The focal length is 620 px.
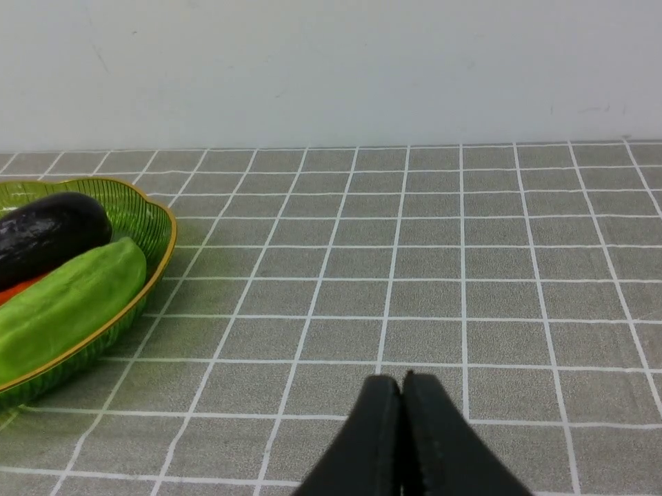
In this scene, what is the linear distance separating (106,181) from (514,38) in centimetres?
32.4

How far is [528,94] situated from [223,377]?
333 millimetres

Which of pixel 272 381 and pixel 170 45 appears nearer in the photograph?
pixel 272 381

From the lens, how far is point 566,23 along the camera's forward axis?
0.462 metres

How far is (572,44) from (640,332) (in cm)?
24.8

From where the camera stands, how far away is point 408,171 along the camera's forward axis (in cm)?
51.2

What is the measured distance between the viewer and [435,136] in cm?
54.1

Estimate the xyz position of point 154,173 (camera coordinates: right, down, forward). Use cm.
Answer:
(-15.6, -6.6, 57.3)

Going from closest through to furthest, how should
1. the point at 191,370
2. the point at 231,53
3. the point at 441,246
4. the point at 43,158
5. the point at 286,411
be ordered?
the point at 286,411
the point at 191,370
the point at 441,246
the point at 231,53
the point at 43,158

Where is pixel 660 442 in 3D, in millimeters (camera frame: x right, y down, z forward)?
(148, 88, 271)

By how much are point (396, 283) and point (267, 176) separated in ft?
0.636

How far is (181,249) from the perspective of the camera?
461 mm

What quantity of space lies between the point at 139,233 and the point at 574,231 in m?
0.294

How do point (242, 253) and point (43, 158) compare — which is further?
point (43, 158)

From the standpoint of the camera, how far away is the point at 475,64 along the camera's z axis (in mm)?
495

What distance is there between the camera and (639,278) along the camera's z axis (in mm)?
363

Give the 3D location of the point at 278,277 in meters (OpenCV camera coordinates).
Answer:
(-0.034, 0.020, 0.415)

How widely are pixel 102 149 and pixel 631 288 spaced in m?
0.489

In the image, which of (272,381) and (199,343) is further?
(199,343)

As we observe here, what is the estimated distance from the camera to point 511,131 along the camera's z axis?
523mm

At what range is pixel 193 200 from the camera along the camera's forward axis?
0.522 metres

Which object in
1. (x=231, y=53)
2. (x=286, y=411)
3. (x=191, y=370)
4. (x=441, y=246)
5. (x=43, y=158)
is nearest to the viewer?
(x=286, y=411)

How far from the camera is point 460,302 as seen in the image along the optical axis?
14.52 inches
